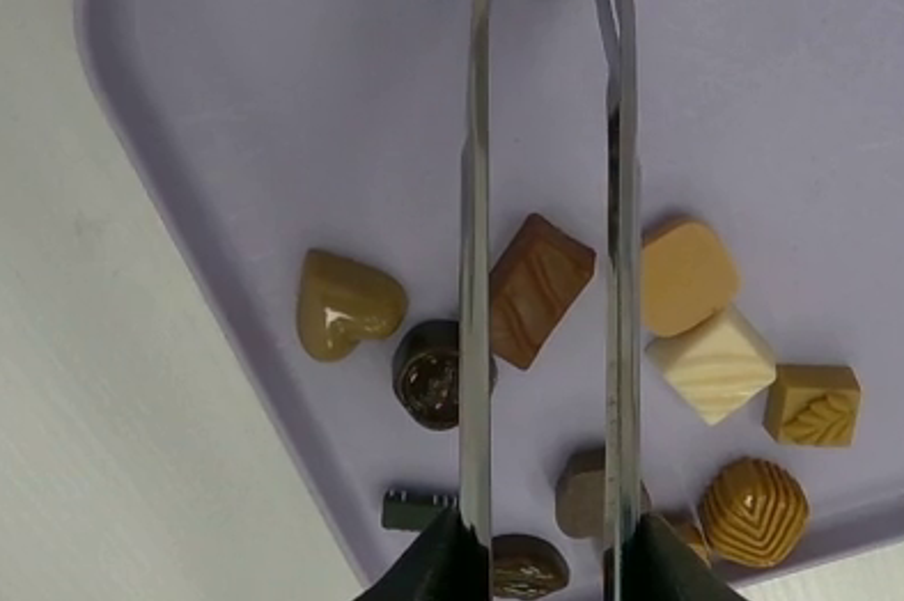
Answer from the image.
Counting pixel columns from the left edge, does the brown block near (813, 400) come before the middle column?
no

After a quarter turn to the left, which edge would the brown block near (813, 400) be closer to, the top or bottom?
top

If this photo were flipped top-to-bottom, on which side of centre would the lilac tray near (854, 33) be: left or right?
right

